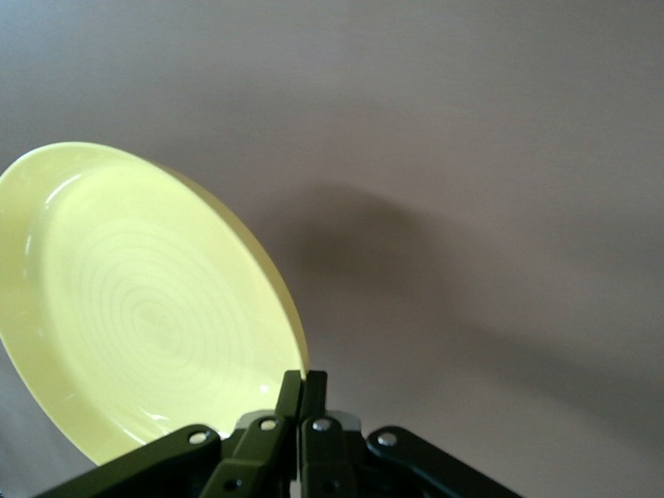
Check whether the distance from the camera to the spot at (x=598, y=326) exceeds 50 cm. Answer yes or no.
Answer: No
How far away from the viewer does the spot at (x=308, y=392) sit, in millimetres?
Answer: 139 mm
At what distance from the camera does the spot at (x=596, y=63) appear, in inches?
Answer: 7.4 in
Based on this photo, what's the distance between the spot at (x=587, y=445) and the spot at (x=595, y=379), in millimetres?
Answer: 48 mm
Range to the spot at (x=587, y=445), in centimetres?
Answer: 24.5 cm
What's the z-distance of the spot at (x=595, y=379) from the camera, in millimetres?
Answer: 232 mm
